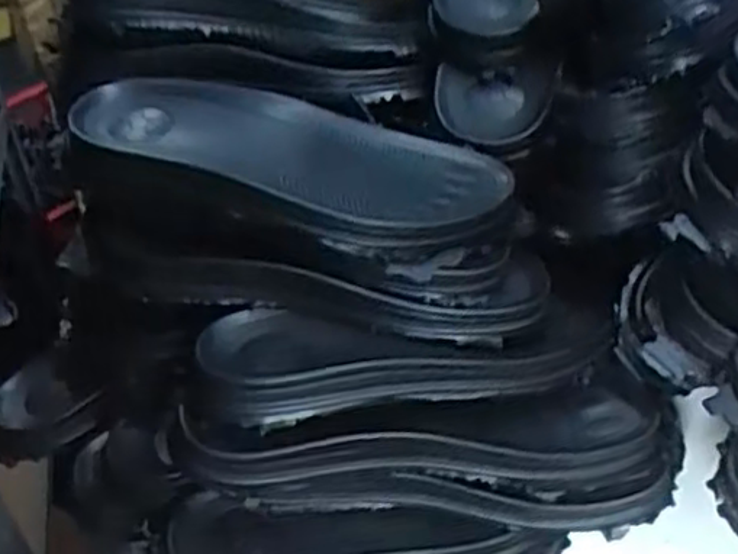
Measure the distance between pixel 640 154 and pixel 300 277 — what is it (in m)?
0.183

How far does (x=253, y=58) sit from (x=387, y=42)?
8.4cm

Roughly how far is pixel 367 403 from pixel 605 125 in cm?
18.6

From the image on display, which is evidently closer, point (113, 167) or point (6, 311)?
point (113, 167)

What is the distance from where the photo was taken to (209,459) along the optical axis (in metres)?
0.405

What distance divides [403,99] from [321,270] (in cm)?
15.2

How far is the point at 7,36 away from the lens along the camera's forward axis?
1.378 metres

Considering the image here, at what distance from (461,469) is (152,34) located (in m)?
0.318

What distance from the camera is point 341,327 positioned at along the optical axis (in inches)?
17.75

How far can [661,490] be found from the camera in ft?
1.437

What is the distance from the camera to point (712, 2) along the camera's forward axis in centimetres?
43.2

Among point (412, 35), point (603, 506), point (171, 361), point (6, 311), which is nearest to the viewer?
point (603, 506)

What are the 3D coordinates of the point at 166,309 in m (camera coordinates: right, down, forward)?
(-0.108, 0.017, 0.461)

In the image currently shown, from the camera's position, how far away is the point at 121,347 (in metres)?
0.518

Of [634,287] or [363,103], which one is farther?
[363,103]

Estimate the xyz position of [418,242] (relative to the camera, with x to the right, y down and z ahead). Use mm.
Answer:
(24, -16, 426)

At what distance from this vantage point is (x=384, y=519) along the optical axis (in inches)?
17.52

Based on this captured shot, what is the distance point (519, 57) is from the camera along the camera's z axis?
0.509 m

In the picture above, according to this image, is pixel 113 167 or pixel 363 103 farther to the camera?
pixel 363 103

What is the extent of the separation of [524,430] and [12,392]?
0.323m

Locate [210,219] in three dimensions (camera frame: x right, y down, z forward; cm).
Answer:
(-7.9, -2.9, 43.7)

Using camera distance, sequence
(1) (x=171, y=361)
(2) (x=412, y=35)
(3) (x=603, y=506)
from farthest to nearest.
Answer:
1. (2) (x=412, y=35)
2. (1) (x=171, y=361)
3. (3) (x=603, y=506)

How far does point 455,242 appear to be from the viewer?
0.437 m
